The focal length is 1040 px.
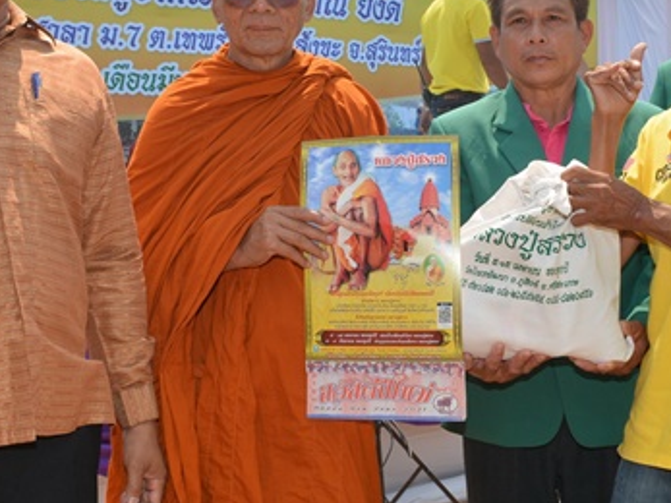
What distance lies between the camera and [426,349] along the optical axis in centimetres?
263

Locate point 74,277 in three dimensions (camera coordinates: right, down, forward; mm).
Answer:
(-617, 59, 2573)

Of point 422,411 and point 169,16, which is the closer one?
point 422,411

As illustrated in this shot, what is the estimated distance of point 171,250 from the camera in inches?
121

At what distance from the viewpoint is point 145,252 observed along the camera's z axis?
311 cm

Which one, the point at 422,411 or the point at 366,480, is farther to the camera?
the point at 366,480

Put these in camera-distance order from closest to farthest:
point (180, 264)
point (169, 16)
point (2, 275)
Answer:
point (2, 275), point (180, 264), point (169, 16)

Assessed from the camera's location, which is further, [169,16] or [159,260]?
[169,16]

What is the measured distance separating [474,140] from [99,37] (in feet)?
17.7

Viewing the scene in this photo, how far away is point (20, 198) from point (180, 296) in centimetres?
69

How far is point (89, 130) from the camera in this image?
264cm

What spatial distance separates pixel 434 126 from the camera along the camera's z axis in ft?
10.4

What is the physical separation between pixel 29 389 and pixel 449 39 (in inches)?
215

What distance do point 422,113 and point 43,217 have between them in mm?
6110

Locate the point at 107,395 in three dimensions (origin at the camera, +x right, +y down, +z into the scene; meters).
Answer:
(-0.55, 0.34, 2.62)

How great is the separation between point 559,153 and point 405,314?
699mm

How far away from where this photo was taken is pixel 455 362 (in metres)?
2.61

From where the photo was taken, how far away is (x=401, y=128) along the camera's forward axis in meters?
8.99

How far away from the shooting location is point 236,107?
3.20 m

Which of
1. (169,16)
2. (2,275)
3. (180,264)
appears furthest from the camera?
(169,16)

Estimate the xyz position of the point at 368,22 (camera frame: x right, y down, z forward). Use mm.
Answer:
(285, -1976, 8918)

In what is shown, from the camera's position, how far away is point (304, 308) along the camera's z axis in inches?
113

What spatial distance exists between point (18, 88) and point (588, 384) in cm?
165
